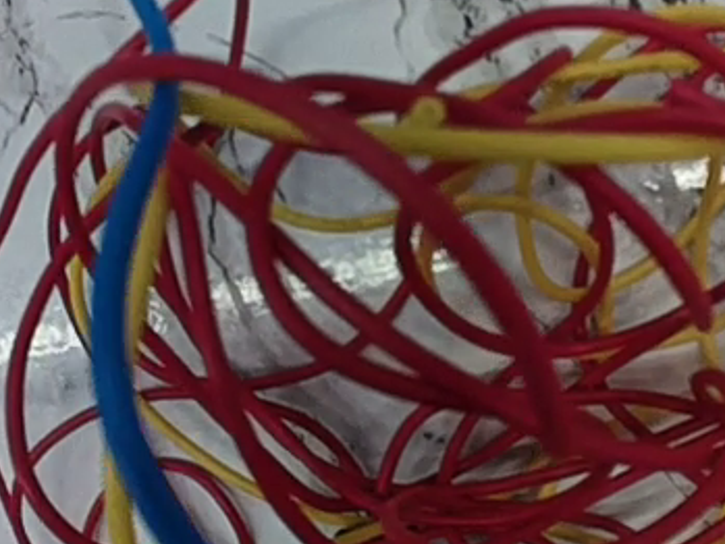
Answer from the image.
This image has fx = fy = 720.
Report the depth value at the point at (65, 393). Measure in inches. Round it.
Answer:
4 in.
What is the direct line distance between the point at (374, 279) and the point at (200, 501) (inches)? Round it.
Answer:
2 in.
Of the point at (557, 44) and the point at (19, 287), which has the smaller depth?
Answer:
The point at (557, 44).
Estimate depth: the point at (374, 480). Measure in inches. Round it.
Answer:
4 in.
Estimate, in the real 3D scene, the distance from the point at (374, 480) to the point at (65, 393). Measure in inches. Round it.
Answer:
2 in.
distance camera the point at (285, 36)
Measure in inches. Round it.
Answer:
4 in.
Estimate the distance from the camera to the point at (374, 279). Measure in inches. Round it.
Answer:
4 in.
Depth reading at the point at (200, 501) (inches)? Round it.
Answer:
4 in.
